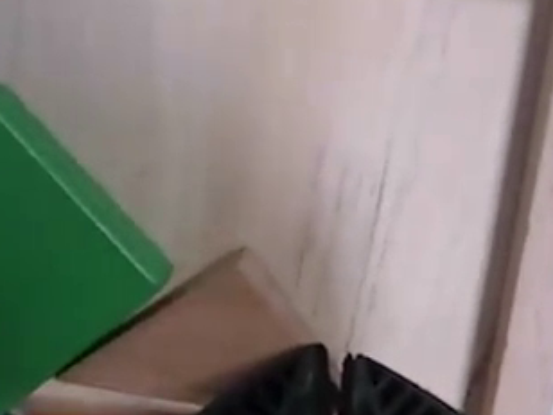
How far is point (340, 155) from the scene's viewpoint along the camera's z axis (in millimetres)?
118

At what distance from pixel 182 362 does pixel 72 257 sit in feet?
0.075

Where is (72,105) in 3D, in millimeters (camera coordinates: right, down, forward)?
(-28, -14, 121)

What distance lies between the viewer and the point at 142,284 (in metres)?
0.117

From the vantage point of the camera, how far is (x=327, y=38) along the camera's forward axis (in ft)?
0.378

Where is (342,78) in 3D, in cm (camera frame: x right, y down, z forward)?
(0.9, -1.8, 11.6)

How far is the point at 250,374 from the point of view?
124 mm

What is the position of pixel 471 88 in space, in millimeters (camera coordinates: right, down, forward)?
(28, -17, 115)

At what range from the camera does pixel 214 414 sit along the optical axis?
0.110 metres

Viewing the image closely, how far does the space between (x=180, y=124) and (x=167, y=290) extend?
2.5cm

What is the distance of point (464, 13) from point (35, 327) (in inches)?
2.94

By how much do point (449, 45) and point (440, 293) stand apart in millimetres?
36

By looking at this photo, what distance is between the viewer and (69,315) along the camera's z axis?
0.390ft

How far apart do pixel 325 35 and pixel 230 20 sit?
13 mm

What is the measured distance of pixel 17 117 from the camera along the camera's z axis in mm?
116

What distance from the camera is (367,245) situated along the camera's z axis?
0.121 meters

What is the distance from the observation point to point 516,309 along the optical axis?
0.115 metres
